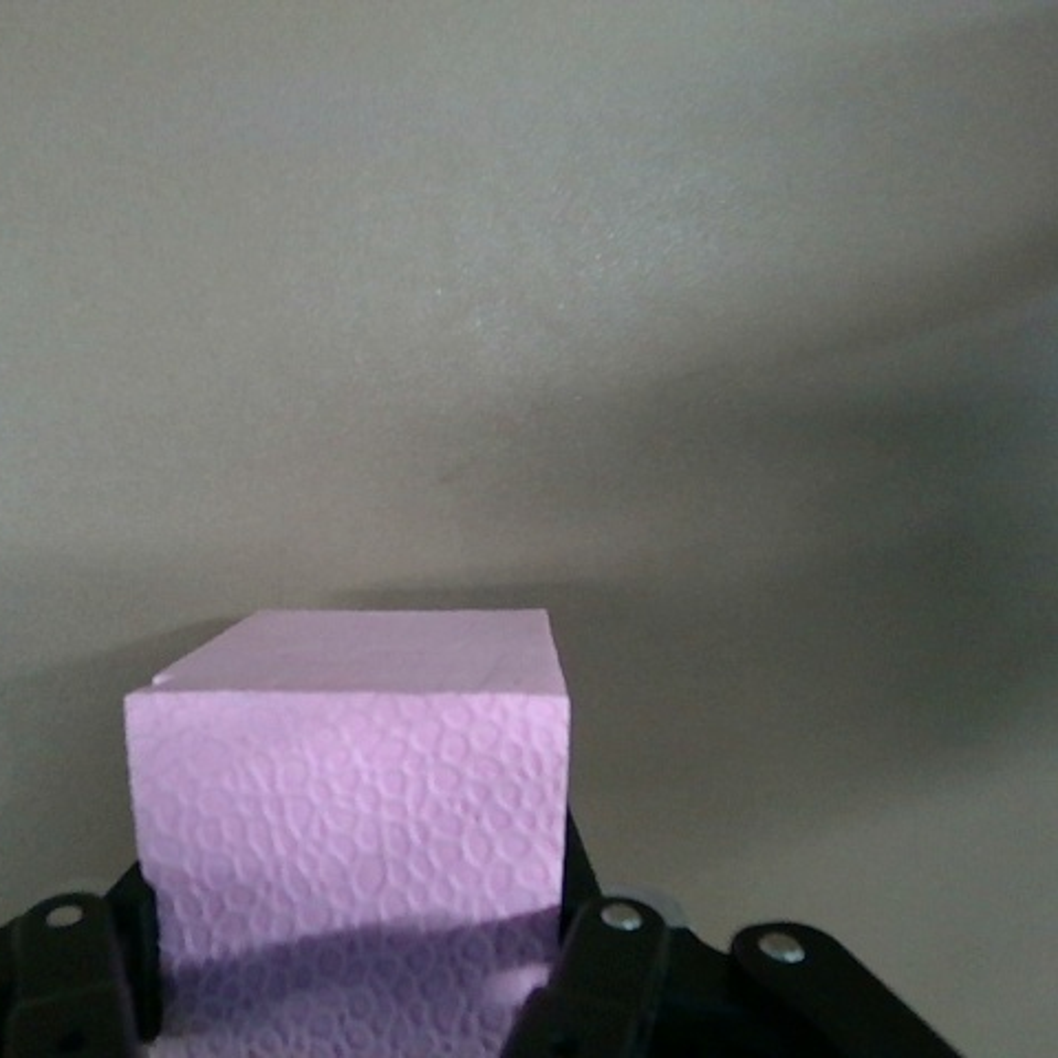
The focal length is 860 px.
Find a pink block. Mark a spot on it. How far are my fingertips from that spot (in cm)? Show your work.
Where the fingertips would meet: pixel (378, 861), depth ≈ 16.4 cm
Pink block: pixel (349, 776), depth ≈ 11.4 cm
Ahead = object depth - fingertip depth = 11.4 - 16.4 = -5.0 cm
Right of the fingertips ≈ -0.1 cm
Down from the fingertips ≈ -3.0 cm
Total distance = √(ahead² + right² + down²) = √((-5.0)² + (-0.1)² + (-3.0)²) = 5.8 cm
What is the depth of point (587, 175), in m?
0.202
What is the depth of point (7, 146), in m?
0.181
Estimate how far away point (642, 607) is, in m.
0.218
